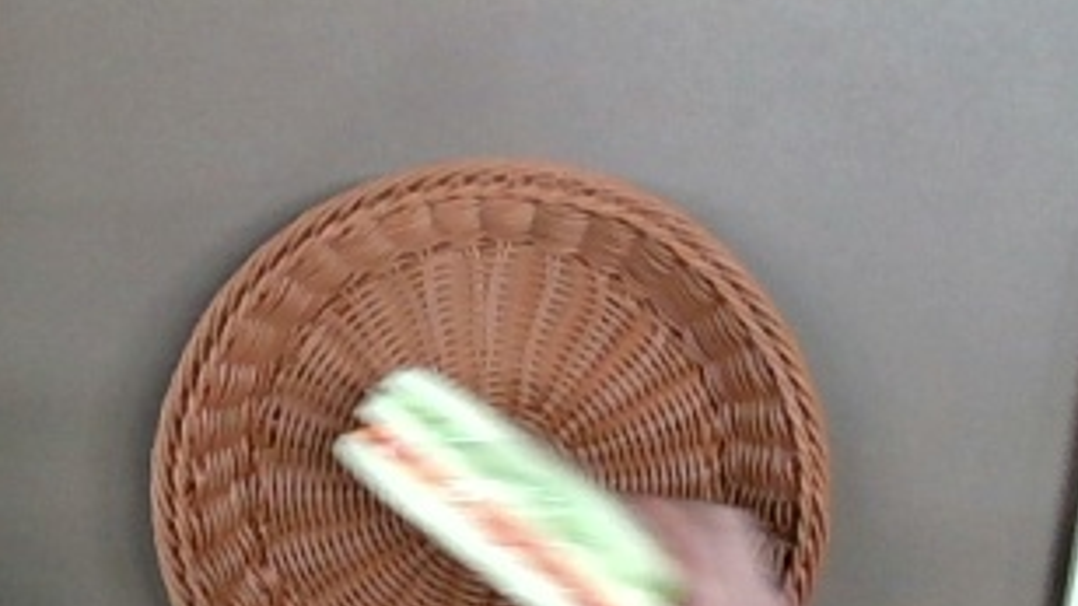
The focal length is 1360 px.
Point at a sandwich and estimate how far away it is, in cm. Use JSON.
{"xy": [446, 464], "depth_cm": 55.5}
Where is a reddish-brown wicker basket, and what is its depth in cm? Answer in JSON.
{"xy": [565, 292], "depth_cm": 61.7}
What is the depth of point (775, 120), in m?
0.619
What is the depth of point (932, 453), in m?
0.642
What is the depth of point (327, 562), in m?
0.635
